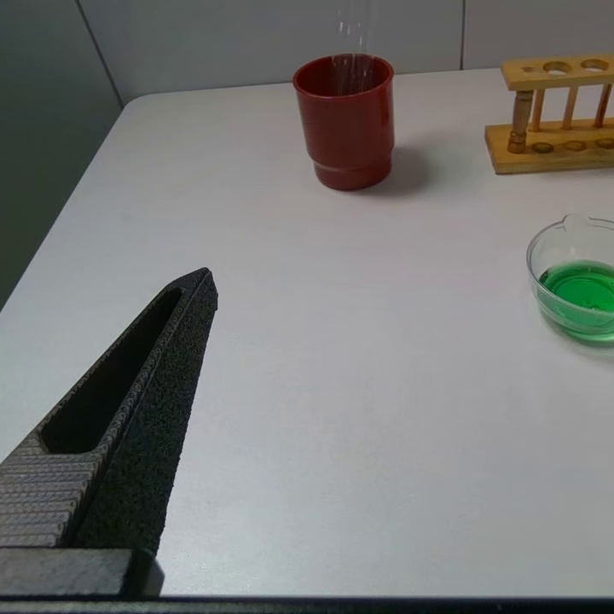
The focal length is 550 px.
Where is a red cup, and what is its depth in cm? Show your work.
Pixel: (345, 120)
Endpoints: (302, 123), (392, 122)
Size in the image = √((392 - 302)² + (123 - 122)²) = 90 px
Real size ≈ 7.3 cm
Depth = focal length × real size / size in the image = 550 × 7.3 / 90 = 44.6 cm
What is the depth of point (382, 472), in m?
0.303
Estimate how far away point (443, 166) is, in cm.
49.6
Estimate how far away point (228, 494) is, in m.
0.300
